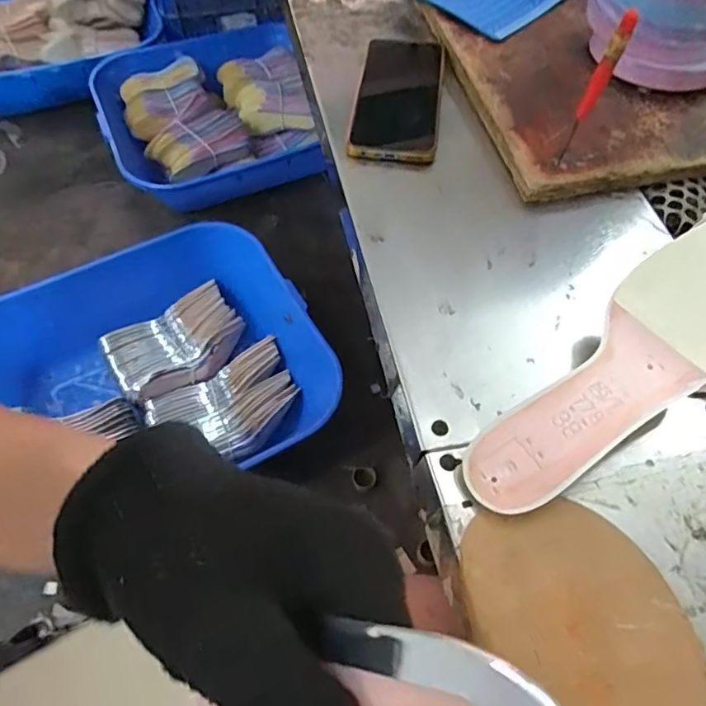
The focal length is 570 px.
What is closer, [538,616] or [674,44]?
[538,616]

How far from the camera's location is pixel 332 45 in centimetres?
56.6

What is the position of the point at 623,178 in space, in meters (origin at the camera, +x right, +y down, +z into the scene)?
(0.214, -0.138, 0.452)

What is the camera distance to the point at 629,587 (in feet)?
0.977

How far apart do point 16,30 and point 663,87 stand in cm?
175.6

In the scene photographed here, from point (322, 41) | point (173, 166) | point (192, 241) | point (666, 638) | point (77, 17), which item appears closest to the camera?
point (666, 638)

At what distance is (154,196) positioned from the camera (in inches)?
51.57

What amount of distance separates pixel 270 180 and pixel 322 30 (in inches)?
30.22

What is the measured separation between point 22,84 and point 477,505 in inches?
65.82

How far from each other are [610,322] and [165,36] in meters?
1.510

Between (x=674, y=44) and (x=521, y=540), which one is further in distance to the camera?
(x=674, y=44)

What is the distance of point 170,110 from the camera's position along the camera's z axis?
1.456 m

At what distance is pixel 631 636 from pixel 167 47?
1631mm

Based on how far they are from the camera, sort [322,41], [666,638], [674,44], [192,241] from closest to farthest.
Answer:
1. [666,638]
2. [674,44]
3. [322,41]
4. [192,241]

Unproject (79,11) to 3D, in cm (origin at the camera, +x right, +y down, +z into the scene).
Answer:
(-74.5, -93.2, 156.2)

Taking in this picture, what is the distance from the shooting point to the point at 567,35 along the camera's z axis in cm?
53.9

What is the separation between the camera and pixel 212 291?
118.0 cm

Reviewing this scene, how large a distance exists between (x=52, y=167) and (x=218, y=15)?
611mm

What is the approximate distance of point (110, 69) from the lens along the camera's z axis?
145.8 cm

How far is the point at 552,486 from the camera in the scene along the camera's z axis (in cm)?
31.6

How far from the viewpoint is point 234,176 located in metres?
1.280

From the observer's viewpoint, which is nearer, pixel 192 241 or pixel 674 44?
pixel 674 44

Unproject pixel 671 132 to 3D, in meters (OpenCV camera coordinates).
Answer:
(0.268, -0.186, 0.482)
